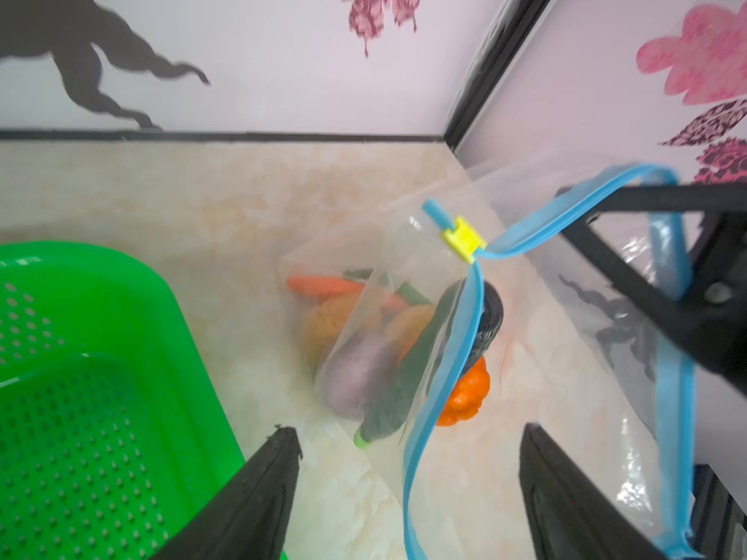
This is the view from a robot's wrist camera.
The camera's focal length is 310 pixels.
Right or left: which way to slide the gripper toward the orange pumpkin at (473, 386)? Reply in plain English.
Relative to the end effector, the orange pumpkin at (473, 386) falls on the right.
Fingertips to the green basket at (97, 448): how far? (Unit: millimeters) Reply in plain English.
The distance separating the green basket at (97, 448) from the fingertips is 267 millimeters.
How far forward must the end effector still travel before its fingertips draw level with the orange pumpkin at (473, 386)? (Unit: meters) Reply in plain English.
The along-axis distance from the fingertips to the orange pumpkin at (473, 386) works out to 0.113 meters.
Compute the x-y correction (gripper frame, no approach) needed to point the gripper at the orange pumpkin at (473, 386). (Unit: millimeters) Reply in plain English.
To center the orange pumpkin at (473, 386) on the tool axis, the gripper moves 54 millimeters to the right and 95 millimeters down.
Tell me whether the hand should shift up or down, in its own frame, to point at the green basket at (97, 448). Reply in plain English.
In the gripper's frame, the vertical direction toward the green basket at (97, 448) is down.
